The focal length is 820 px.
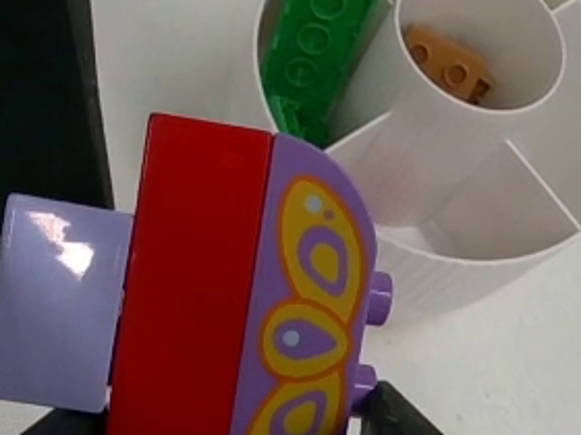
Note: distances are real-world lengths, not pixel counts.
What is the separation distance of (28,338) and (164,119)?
0.130 feet

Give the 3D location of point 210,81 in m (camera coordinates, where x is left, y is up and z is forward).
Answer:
(0.038, 0.063, 0.393)

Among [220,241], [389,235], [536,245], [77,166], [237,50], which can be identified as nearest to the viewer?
[220,241]

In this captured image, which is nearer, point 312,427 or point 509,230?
point 312,427

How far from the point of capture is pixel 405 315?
0.335 meters

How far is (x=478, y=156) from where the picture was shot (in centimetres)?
30.6

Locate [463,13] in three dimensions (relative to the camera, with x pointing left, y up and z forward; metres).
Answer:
(-0.064, 0.076, 0.316)

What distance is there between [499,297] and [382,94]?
13.7 centimetres

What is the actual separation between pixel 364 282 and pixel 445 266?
6.01 inches

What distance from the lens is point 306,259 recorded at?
129mm

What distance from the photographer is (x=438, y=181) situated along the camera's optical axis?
0.322 metres

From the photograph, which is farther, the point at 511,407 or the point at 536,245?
the point at 511,407

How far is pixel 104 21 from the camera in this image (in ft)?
1.288

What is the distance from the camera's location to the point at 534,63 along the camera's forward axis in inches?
12.06

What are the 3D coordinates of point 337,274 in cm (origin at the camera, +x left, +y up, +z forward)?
(-0.7, -0.9, 13.0)

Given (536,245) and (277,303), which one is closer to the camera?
(277,303)

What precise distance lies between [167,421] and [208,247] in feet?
0.092

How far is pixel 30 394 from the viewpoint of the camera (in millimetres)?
123

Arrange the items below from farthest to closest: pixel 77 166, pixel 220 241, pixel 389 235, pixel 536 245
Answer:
1. pixel 389 235
2. pixel 536 245
3. pixel 77 166
4. pixel 220 241

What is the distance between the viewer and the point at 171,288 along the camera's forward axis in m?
0.126

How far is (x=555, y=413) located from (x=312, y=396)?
0.890 ft

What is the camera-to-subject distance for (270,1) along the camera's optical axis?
1.021 ft

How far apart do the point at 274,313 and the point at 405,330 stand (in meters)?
0.245
